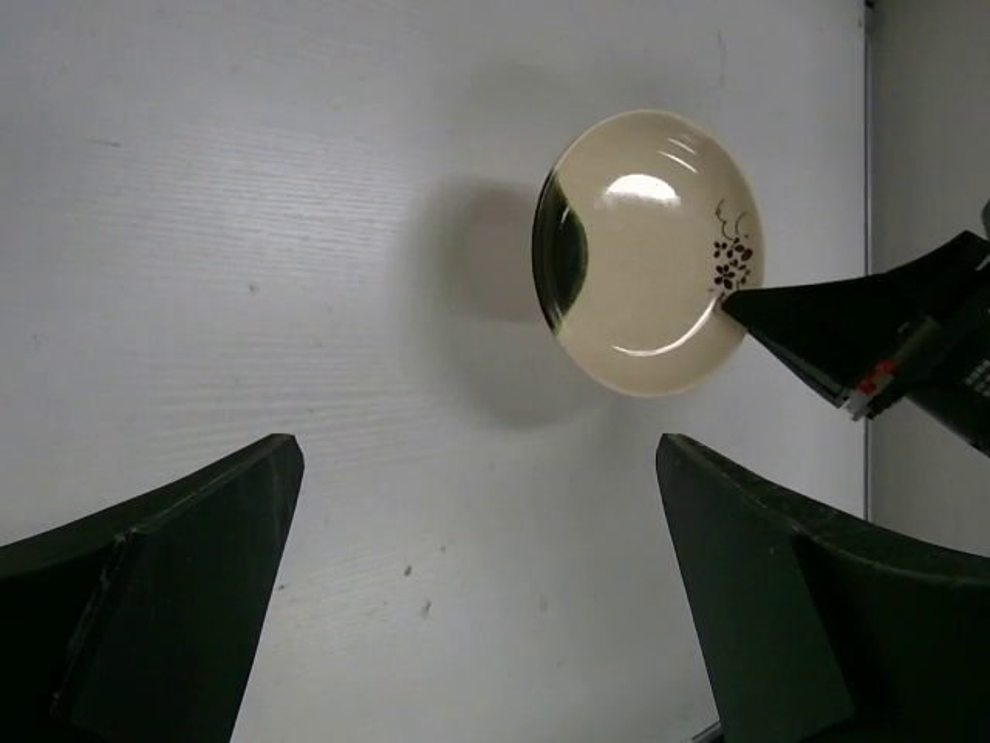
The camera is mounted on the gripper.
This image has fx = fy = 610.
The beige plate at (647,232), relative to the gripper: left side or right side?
I'd say right.
